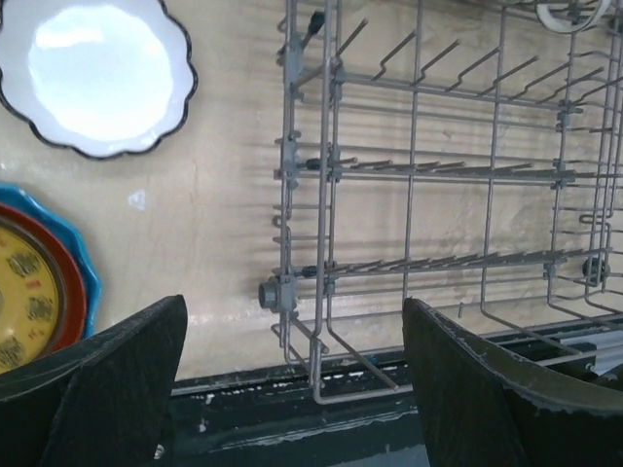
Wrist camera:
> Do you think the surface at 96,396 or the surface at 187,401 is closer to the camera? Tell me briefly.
Should be the surface at 96,396.
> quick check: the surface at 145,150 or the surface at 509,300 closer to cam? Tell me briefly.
the surface at 145,150
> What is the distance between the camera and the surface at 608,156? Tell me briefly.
Estimated at 22.6 inches.
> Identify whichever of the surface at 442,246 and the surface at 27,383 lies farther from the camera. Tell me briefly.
Looks like the surface at 442,246.
